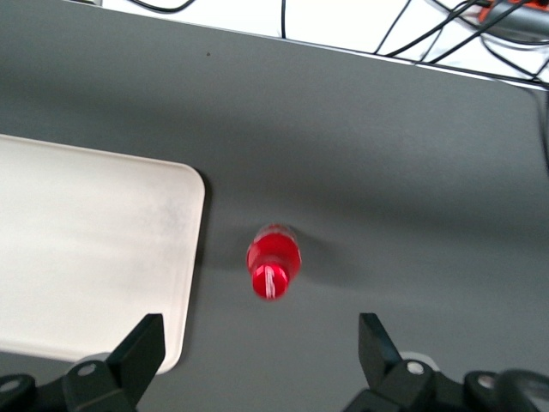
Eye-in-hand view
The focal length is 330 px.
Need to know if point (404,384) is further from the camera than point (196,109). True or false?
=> False.
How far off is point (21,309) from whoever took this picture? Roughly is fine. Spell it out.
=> Seventeen inches.
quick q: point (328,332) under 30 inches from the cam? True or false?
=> True.
